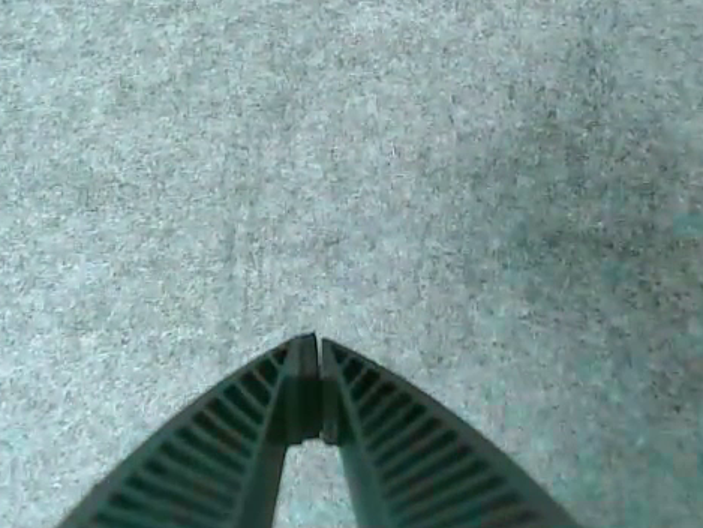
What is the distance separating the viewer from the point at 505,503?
8.7cm

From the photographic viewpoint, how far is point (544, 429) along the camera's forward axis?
10.70 inches

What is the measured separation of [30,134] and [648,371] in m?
0.282

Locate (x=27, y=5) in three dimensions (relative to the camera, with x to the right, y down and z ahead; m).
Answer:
(-0.149, -0.119, 0.310)

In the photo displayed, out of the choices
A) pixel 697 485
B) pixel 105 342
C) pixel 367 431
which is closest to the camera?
pixel 367 431

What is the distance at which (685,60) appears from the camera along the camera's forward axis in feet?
0.921

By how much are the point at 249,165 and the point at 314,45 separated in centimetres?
6.0

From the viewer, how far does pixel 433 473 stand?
94 mm

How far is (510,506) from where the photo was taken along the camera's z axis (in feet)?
0.282

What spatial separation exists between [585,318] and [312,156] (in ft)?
0.432

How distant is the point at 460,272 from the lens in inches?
11.04

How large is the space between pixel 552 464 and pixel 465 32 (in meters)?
0.183

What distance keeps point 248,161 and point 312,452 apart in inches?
4.92

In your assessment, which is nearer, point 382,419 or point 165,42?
point 382,419

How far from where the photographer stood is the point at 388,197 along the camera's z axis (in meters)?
0.286

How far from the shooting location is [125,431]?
0.941 feet

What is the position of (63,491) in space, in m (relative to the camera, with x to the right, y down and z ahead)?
(-0.120, 0.094, 0.288)

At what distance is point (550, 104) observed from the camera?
11.15 inches

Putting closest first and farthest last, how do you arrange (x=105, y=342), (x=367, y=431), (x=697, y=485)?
(x=367, y=431), (x=697, y=485), (x=105, y=342)

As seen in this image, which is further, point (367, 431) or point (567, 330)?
point (567, 330)

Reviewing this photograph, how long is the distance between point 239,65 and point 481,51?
0.106 m

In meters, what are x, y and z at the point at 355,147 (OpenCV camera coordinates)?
(0.002, -0.050, 0.289)

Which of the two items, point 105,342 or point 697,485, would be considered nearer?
point 697,485
